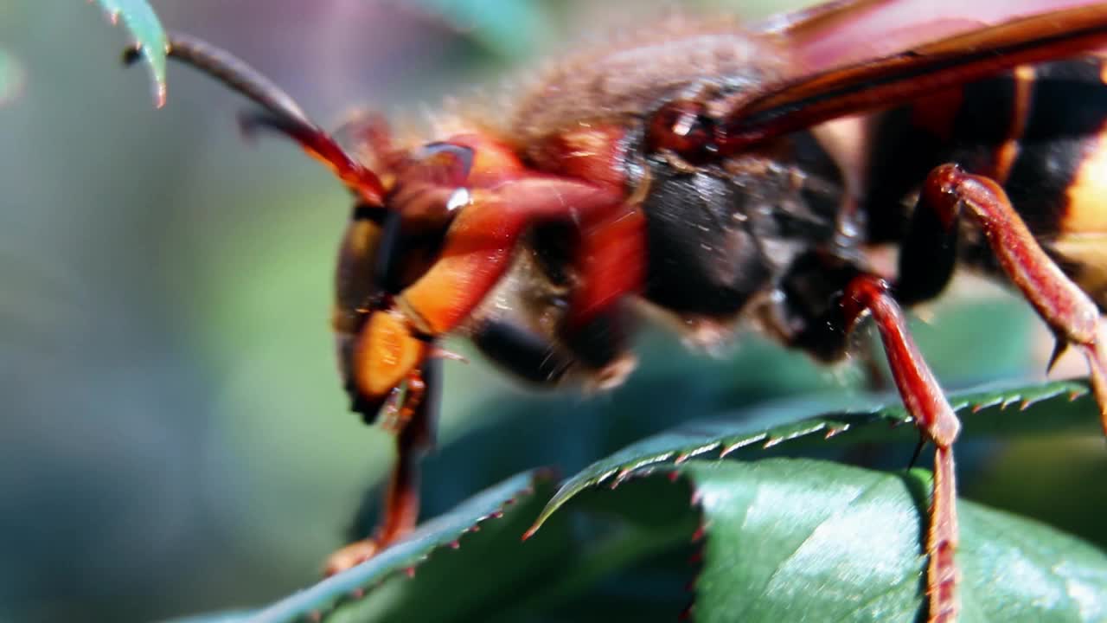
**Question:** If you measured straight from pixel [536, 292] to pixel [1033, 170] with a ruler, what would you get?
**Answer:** The distance is about 1.2 cm.

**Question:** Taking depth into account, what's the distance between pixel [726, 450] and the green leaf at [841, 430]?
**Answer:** Best guess: 0.3 cm.

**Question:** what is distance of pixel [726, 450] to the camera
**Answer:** It's roughly 3.4 cm from the lens.

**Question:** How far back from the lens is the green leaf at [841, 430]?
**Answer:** Approximately 3.6 cm.

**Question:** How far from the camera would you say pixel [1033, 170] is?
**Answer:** 4.1 cm from the camera.

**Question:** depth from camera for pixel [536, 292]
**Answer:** 4.0 cm from the camera.

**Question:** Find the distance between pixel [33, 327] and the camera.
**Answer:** Around 4.9 cm.

